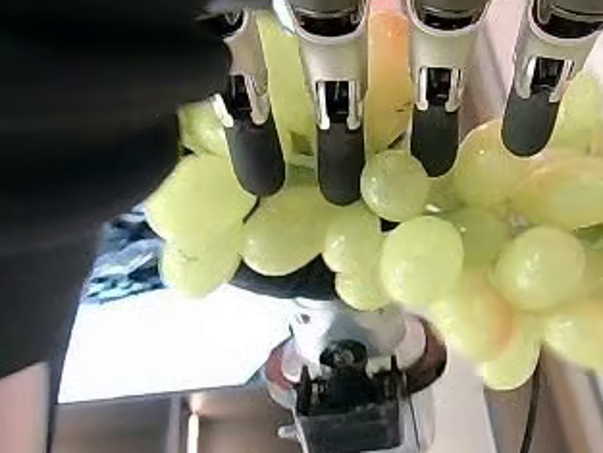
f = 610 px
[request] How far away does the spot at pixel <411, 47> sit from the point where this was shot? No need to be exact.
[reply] The camera is separated from the spot at pixel <411, 47> by 15 centimeters.
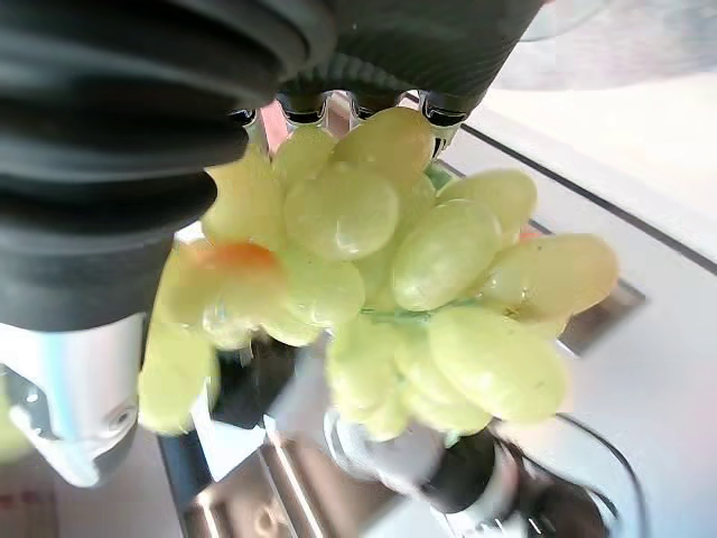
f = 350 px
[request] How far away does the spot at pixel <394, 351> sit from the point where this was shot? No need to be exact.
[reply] The camera is separated from the spot at pixel <394, 351> by 13 centimeters.
